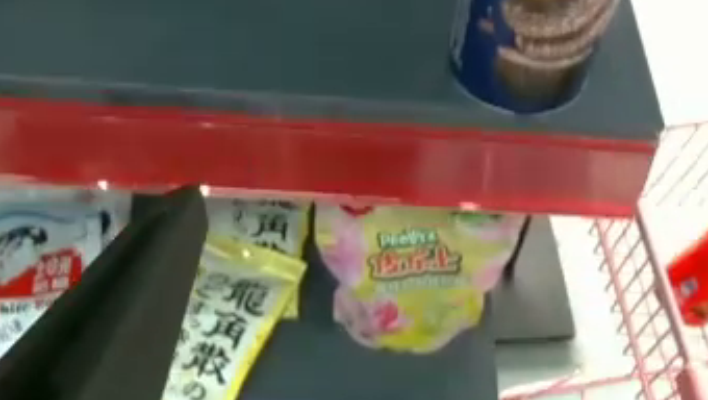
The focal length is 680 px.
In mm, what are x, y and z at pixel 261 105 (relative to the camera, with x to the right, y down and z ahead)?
(-38, -39, 293)

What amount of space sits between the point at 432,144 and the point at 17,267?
1.736 ft

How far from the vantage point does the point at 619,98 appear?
0.295m

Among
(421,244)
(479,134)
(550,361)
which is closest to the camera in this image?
(479,134)

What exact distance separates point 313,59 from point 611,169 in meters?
0.142

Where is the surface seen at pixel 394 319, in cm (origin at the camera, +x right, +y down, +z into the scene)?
(3.8, 11.2, 62.8)

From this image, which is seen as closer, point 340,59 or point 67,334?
point 67,334

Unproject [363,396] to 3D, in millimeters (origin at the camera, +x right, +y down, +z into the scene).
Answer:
(9, 189, 649)

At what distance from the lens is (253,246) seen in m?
0.718

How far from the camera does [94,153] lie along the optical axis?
1.004 ft

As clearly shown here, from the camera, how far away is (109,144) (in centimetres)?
30.3

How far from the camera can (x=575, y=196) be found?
0.309 m

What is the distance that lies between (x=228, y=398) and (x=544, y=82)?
0.457 metres

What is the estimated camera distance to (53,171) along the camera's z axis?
1.025 ft

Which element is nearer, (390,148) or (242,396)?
(390,148)

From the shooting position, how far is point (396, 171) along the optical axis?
0.303 m

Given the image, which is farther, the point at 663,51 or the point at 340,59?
the point at 663,51

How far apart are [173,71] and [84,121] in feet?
0.139

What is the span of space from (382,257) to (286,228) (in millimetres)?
180

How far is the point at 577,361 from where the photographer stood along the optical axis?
1223 millimetres

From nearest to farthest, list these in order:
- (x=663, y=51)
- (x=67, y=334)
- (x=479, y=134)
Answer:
(x=67, y=334)
(x=479, y=134)
(x=663, y=51)

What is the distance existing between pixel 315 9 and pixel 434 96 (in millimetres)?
79

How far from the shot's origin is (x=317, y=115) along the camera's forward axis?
29.3 cm
